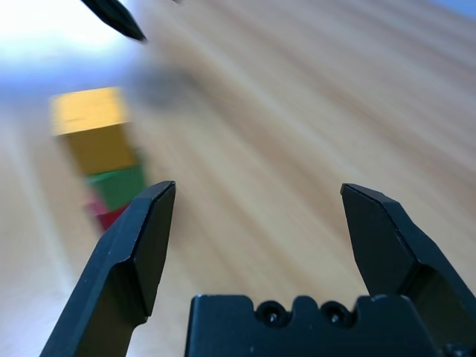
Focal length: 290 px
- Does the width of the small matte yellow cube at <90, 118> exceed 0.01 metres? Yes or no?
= Yes.
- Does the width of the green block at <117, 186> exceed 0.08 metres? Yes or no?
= No.
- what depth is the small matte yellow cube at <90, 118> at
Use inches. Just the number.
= 7.0
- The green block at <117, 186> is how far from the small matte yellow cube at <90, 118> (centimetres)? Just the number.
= 5.2
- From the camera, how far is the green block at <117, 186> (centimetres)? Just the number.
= 20.7
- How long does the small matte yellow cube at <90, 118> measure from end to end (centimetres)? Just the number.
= 5.5
